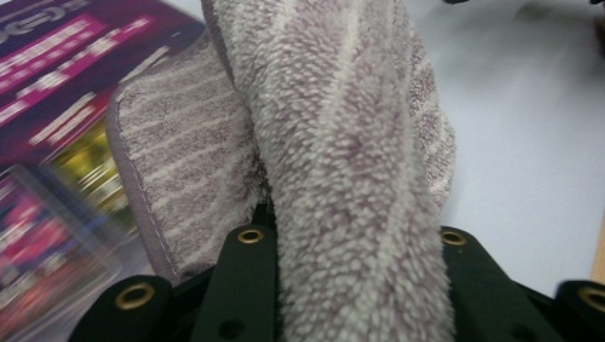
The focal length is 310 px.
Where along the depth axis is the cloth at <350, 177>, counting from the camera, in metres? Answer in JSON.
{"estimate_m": 0.064}
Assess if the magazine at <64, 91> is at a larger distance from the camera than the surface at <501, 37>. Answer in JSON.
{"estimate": false}
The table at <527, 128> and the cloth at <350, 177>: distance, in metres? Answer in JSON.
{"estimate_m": 0.141}
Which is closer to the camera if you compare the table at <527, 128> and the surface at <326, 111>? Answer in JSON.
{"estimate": "surface at <326, 111>"}
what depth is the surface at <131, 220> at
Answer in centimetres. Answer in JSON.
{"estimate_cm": 11.3}
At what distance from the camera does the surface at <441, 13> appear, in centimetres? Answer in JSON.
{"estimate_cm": 21.1}
